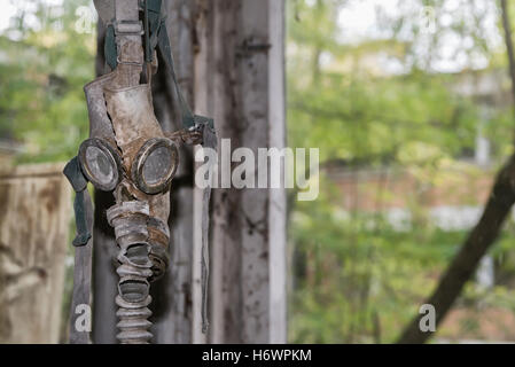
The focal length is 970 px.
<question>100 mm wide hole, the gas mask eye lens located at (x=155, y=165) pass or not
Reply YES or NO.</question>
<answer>YES</answer>
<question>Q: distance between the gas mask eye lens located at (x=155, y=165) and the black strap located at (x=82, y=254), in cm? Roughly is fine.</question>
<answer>15</answer>
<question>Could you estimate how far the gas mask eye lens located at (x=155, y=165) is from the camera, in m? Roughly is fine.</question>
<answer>1.19</answer>
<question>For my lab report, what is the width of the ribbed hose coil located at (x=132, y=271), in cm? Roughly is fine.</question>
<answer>4</answer>
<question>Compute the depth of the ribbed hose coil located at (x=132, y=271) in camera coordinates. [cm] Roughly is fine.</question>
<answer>115</answer>
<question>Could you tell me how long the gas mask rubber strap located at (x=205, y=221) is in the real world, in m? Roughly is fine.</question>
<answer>0.28</answer>
